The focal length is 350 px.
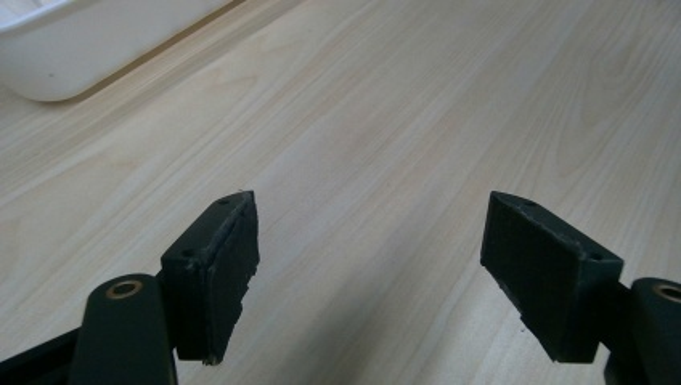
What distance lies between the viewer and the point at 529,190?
6.95 inches

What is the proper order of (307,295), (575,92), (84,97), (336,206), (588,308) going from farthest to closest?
(575,92)
(84,97)
(336,206)
(307,295)
(588,308)

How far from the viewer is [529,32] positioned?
9.27 inches

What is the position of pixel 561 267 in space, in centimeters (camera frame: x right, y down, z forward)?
(4.5, 1.5, 7.0)

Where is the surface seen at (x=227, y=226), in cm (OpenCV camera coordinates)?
(-2.5, 0.8, 7.8)

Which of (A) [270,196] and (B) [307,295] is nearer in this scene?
(B) [307,295]

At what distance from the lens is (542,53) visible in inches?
8.88

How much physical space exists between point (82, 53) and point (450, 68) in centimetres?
20.0

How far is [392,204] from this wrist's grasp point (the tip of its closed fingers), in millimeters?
58

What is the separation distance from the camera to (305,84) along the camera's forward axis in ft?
0.668

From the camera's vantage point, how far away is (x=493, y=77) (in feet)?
0.699

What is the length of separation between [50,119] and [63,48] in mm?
42

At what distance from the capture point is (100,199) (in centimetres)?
16.3

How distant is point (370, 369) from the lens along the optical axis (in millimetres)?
135

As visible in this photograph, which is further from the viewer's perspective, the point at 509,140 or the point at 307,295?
the point at 509,140

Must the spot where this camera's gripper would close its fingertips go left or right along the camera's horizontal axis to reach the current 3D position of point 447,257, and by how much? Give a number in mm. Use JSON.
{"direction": "right", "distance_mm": 39}

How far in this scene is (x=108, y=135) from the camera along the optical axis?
0.590ft

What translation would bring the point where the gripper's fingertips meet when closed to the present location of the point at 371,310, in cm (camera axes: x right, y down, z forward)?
(0.3, 4.2, 3.2)

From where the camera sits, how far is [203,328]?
0.067 m

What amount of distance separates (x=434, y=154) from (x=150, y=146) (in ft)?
0.483

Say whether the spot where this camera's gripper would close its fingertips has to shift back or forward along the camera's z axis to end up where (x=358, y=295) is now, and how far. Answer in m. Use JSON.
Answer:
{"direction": "forward", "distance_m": 0.034}

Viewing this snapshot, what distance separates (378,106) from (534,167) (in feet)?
0.293

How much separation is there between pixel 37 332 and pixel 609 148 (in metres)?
0.284

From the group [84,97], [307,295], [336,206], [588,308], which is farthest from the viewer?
[84,97]

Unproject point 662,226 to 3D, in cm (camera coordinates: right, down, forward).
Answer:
(15.8, 1.7, 17.0)

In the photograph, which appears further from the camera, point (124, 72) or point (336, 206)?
point (124, 72)

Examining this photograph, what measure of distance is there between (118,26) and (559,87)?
25.1cm
